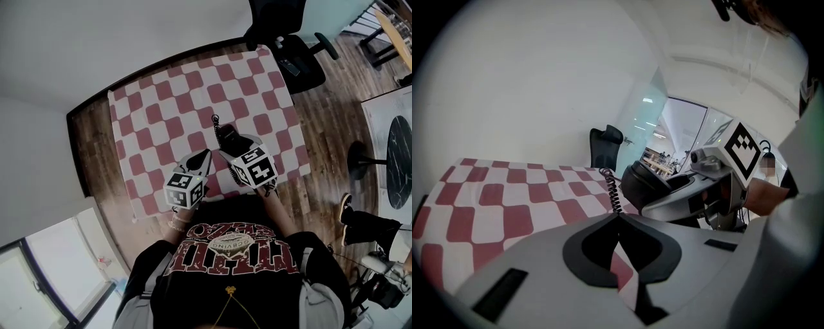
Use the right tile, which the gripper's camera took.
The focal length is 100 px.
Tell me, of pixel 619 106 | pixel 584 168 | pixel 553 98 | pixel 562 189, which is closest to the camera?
pixel 562 189

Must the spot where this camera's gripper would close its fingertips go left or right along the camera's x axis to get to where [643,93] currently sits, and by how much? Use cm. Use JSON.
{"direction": "right", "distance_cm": 38.5}

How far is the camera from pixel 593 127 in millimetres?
1052

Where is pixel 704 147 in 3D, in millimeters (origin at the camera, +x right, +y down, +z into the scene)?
(134, -26, 120)

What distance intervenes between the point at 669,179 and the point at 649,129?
1922 millimetres

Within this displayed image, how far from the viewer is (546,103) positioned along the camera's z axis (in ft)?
2.00

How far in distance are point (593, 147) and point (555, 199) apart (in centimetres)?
81.5

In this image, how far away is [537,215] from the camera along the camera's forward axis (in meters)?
0.17

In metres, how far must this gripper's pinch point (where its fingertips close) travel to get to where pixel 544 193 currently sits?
0.26

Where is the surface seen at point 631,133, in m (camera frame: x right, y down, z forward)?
(0.216, -0.514, 1.516)

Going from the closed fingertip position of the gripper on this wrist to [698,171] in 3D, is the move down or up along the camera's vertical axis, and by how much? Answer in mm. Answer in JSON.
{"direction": "up", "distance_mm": 43}

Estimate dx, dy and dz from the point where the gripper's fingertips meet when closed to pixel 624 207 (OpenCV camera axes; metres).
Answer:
(0.016, 0.111, 0.242)

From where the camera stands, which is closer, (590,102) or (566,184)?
(566,184)

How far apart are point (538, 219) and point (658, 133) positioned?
3237 mm

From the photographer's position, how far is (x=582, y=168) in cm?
50.3

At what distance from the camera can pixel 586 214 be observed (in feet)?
0.81

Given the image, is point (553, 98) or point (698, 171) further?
point (553, 98)

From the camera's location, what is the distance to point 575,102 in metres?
0.78

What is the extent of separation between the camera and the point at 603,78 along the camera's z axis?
2.650 feet

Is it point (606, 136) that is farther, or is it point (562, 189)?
point (606, 136)

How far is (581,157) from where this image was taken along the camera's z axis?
1114mm

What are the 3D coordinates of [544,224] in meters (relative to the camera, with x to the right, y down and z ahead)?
(-0.162, 0.132, 0.164)

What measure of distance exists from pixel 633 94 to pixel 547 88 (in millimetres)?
1093

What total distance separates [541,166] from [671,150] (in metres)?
3.06

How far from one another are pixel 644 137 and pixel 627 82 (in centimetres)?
108.2

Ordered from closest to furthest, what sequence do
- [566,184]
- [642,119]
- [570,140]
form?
[566,184]
[570,140]
[642,119]

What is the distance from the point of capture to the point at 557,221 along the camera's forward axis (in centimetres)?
18.8
